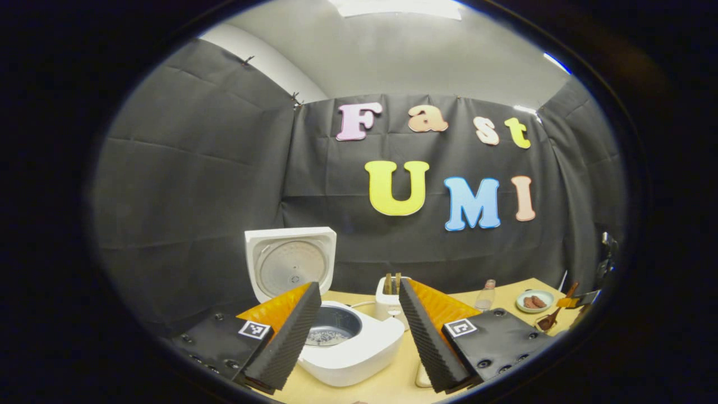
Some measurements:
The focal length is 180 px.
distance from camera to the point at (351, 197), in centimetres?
about 98.3 cm
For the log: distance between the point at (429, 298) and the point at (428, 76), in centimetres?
about 290.7 cm
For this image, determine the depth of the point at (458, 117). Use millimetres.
about 943 mm
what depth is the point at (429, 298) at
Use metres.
about 0.105 m
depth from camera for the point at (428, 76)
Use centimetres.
about 178.6 cm
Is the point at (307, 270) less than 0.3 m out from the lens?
no
